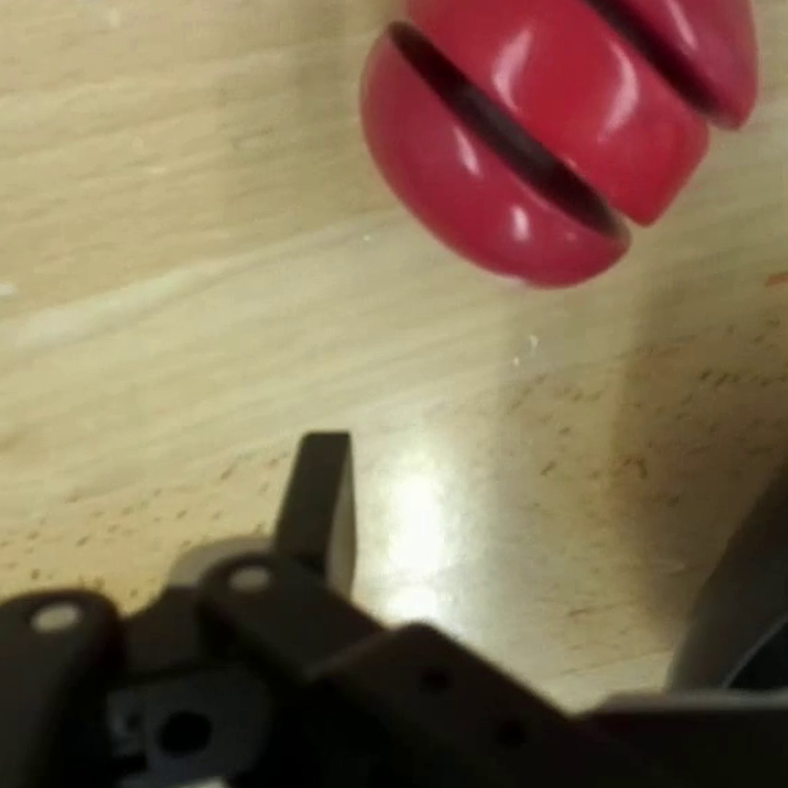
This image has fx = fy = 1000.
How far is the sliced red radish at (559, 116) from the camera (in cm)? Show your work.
True size ≈ 5.7 cm
Edge pixels: (361, 116), (749, 116)
Size in the image = 749 - 361 = 388 px
Distance from the camera = focal length * true size / size in the image = 1000 * 5.7 / 388 = 14.7 cm
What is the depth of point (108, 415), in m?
0.21
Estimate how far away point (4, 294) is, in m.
0.20
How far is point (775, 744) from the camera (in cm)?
8.8
